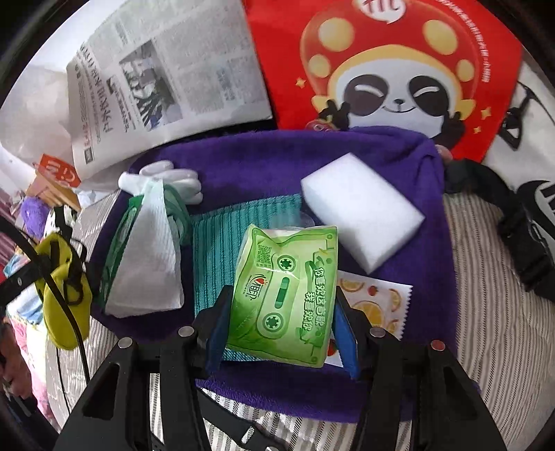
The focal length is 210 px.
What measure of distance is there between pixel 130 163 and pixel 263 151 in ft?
0.757

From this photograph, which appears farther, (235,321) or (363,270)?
(363,270)

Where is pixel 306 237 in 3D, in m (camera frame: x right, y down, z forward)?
(0.013, 0.001, 0.110)

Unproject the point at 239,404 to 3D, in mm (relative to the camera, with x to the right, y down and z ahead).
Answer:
(-31, 123, 118)

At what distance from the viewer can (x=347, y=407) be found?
3.37 inches

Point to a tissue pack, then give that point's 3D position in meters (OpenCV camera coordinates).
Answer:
[286, 295], at (0.002, 0.028, 0.099)

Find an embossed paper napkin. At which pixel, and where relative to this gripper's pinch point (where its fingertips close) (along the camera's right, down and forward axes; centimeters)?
[145, 264], offset (-10.1, -1.6, 0.4)

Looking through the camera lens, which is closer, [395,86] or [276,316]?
[276,316]

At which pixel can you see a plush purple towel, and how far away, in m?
[243, 163], 0.205 m

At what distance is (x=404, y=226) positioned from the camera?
118 millimetres

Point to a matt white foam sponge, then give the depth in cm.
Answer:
[361,212], 12.9 cm

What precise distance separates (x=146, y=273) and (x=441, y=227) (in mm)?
210

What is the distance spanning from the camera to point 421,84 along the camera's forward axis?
10.6cm

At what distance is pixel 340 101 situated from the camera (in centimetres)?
14.6

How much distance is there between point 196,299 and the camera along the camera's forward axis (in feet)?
0.457

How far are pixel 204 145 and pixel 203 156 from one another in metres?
0.013

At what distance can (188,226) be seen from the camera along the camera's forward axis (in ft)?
0.533

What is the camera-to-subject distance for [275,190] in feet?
0.619

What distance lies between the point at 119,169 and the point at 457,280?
436 millimetres

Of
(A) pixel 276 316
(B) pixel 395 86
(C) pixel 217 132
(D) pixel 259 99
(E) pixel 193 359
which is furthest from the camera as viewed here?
(C) pixel 217 132

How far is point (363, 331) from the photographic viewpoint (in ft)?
0.253
